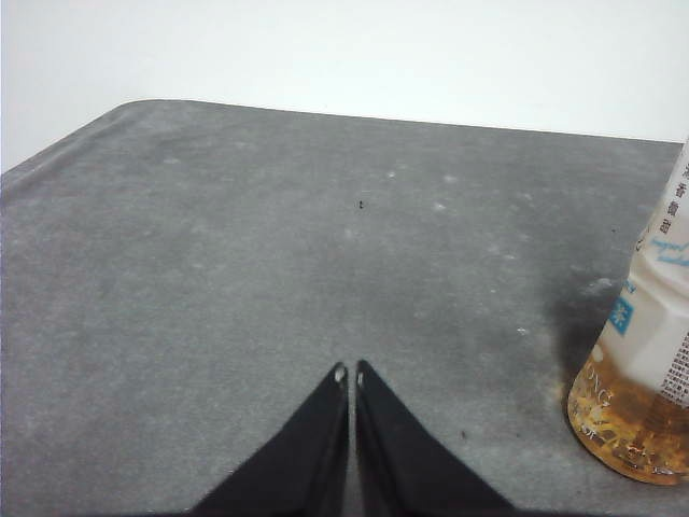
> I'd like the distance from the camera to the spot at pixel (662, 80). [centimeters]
It's 64.7 centimeters away.
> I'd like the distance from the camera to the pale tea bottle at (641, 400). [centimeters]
It's 22.2 centimeters away.
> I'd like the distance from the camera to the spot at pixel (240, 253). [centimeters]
It's 38.8 centimeters away.
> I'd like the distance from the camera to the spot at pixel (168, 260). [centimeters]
It's 37.5 centimeters away.
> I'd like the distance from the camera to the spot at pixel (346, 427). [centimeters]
It's 10.5 centimeters away.
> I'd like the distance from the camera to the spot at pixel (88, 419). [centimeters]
It's 25.3 centimeters away.
